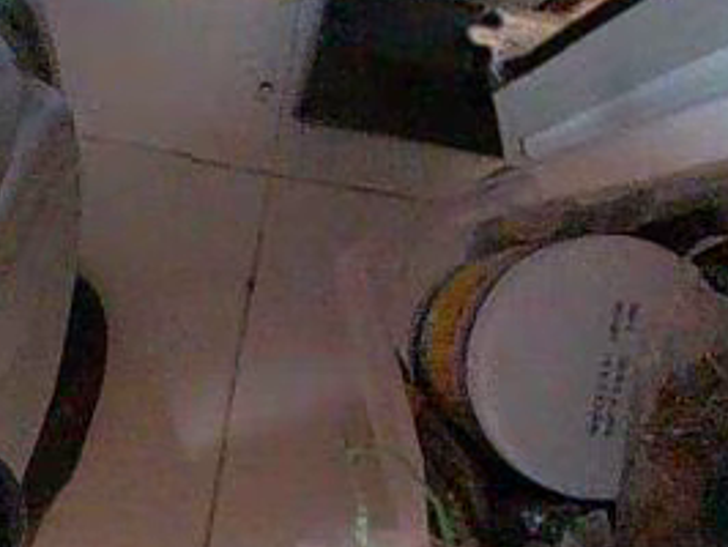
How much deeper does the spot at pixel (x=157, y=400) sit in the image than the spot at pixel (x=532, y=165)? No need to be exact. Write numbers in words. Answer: Eleven centimetres
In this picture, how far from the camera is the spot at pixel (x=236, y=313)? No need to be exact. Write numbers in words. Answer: Fifty-four centimetres
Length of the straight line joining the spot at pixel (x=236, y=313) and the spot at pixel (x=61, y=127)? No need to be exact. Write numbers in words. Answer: Thirty-two centimetres
